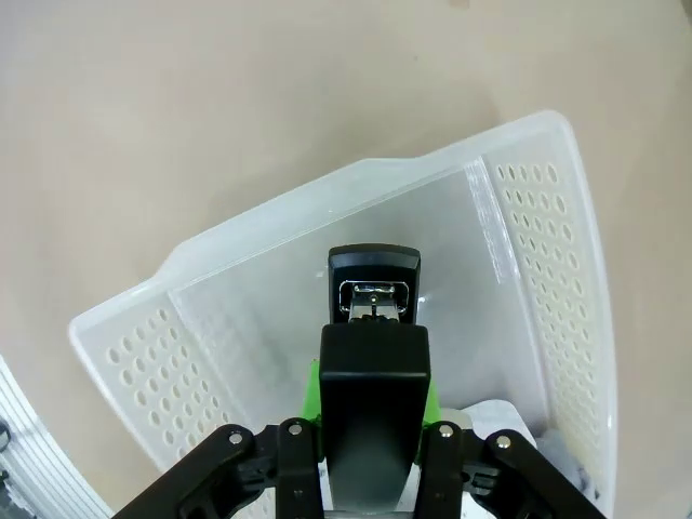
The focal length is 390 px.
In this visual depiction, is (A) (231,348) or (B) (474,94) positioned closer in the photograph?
(B) (474,94)

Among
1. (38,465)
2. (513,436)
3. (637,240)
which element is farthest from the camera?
(38,465)

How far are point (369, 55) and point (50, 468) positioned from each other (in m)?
0.447

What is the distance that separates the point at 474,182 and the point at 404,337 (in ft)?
0.408

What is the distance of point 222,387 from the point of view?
227 millimetres

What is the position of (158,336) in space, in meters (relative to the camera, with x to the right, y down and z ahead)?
(-0.102, 0.037, 0.193)

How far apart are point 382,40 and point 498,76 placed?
0.212 feet

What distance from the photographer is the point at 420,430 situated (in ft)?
0.328

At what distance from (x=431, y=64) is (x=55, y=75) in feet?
0.771

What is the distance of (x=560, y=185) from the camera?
0.125m

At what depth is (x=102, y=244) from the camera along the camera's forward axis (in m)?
0.209

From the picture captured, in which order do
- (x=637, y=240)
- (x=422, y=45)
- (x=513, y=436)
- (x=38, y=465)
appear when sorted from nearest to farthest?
1. (x=513, y=436)
2. (x=422, y=45)
3. (x=637, y=240)
4. (x=38, y=465)

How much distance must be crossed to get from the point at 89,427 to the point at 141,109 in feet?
0.798

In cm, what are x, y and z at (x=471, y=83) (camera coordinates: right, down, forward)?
(6.6, -9.7, 18.2)

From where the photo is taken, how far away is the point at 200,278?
211 millimetres

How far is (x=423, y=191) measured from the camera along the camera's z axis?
0.196 meters

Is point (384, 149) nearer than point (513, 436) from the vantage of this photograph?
No

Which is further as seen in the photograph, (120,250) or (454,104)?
(120,250)

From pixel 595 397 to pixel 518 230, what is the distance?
0.294 ft

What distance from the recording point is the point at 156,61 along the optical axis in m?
0.181

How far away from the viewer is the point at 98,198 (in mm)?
202

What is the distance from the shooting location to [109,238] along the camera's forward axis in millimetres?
208

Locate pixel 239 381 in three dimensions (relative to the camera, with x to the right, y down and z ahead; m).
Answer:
(-0.066, 0.069, 0.227)
